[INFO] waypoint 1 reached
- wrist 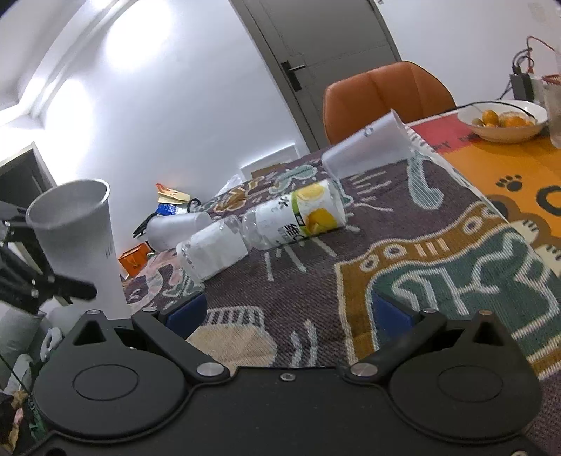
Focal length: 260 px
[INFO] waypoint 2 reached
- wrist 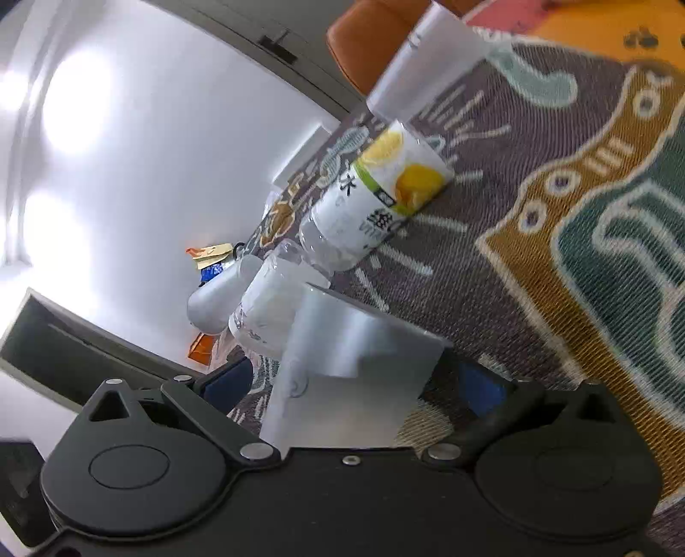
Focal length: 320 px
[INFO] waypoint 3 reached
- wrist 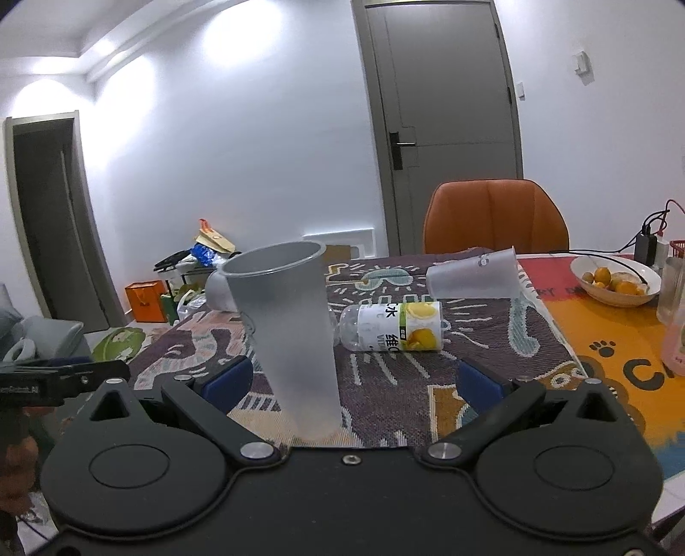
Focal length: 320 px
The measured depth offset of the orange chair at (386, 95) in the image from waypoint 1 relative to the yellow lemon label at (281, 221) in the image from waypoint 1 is 18.2 in.
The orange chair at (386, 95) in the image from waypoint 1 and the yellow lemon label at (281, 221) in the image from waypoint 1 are 29.5 in apart.
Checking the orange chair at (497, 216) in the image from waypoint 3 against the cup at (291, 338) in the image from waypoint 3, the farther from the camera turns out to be the orange chair.
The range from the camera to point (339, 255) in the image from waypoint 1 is 11.4 in.
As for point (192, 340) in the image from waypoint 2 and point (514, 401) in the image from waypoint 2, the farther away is point (192, 340) in the image from waypoint 2.
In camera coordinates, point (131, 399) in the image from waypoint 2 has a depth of 2.7 in.
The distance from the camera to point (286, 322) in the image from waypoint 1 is 9.6 in.
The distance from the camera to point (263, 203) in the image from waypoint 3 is 79.0 in.
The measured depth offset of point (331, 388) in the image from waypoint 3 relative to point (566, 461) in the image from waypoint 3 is 9.4 in.
